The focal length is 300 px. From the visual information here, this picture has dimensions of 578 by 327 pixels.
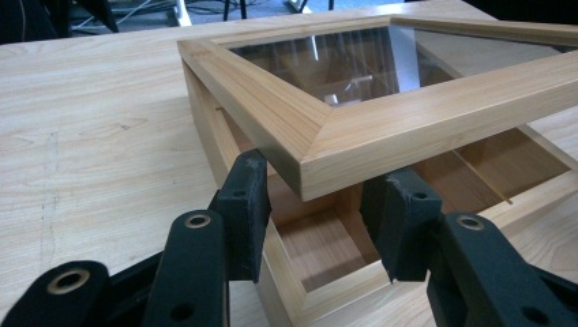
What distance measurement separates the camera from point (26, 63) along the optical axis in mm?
346

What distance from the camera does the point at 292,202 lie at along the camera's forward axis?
0.219 meters

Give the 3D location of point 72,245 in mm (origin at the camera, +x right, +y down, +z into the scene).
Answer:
(-156, 59, 211)

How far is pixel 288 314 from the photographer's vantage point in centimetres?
12.7

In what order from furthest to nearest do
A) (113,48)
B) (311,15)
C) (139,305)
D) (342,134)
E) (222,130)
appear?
(311,15), (113,48), (222,130), (342,134), (139,305)

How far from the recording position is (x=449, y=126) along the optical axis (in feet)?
0.298

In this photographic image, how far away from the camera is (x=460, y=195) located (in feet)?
0.674

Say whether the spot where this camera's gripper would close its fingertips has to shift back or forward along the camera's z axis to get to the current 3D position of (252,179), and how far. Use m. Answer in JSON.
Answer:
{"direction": "back", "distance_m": 0.033}

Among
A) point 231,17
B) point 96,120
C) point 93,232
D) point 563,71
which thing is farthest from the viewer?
point 231,17

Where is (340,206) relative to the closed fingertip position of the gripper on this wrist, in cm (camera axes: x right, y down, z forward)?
(3.0, 2.6, 11.7)

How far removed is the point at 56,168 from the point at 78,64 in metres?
0.167

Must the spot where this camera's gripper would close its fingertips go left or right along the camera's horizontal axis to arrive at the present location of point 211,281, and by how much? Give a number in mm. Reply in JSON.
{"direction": "left", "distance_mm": 24}

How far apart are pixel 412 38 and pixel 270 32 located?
0.138m

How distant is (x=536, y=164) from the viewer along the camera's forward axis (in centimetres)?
21.8

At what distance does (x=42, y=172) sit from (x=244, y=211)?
0.871 ft

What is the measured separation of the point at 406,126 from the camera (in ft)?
0.284

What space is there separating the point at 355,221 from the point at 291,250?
52 mm

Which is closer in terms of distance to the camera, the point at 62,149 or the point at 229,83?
the point at 229,83

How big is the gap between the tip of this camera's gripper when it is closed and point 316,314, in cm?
5.9

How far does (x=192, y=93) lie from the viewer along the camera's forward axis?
241mm

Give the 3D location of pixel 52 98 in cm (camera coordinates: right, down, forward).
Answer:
(-25.0, -6.9, 31.0)

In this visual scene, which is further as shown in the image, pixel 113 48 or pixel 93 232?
pixel 113 48

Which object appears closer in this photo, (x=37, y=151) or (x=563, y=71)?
(x=563, y=71)

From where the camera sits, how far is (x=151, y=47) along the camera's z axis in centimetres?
39.1

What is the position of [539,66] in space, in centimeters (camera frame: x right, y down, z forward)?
(11.6, -4.6, 13.6)

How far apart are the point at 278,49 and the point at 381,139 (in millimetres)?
222

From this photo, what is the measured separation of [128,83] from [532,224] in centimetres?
42.7
